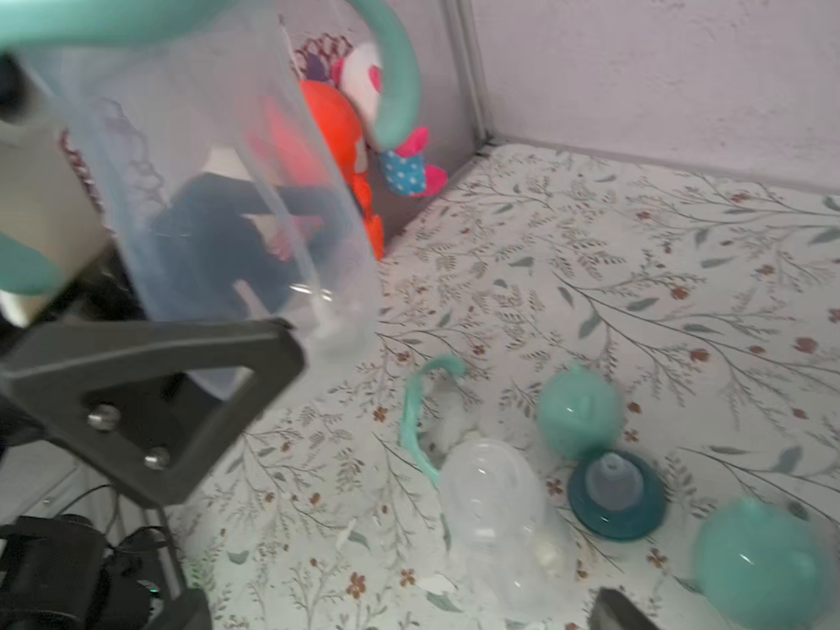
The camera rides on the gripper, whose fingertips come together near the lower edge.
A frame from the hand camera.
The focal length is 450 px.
From this vantage point, how far off is the mint-green domed plastic cap located at (578, 407)? [inches] Answer: 14.1 inches.
Which side would I find the mint-green domed plastic cap located at (578, 407) on relative to my fingers, left or right? Answer: Right.
